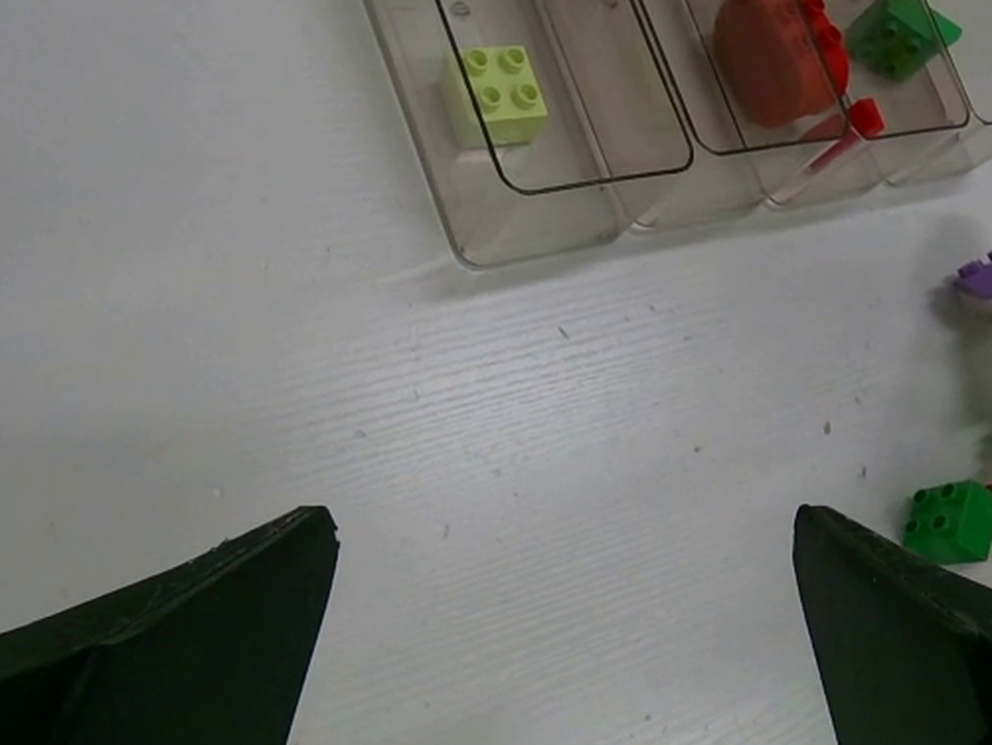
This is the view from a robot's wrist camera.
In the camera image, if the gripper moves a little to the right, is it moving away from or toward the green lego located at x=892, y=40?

toward

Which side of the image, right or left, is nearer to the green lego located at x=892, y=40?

right

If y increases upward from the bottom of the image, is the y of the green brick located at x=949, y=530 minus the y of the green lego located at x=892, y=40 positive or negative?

negative

